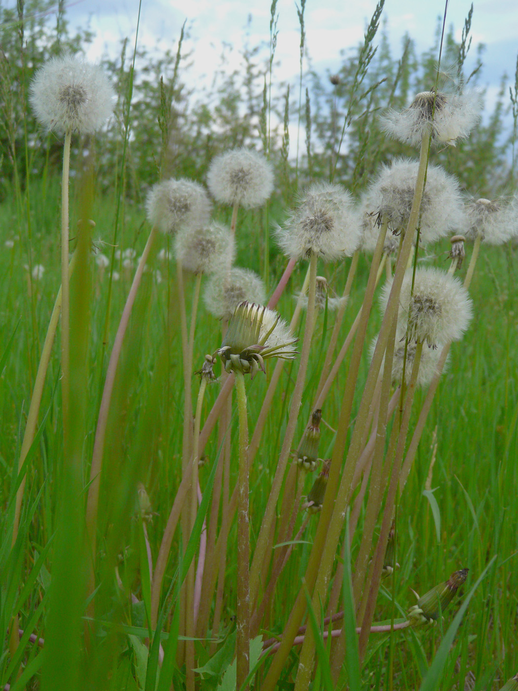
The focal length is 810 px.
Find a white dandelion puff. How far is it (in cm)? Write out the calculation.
Pixel: (436, 117)
Endpoints: (381, 128), (481, 108)
Apparent size = sqrt((481 - 381)^2 + (128 - 108)^2) = 102 px
Real size ≈ 4.3 cm
Distance from the camera = focal length * real size / apparent size = 810 * 4.3 / 102 = 34.1 cm
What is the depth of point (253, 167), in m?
0.47
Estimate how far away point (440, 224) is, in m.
0.37
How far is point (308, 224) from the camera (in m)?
0.38
